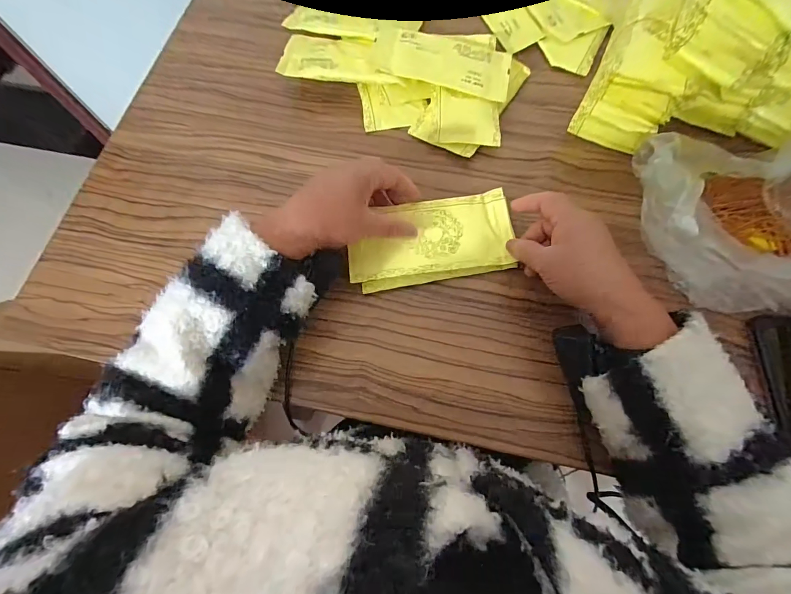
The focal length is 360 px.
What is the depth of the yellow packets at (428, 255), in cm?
38.3
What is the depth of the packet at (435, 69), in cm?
45.3
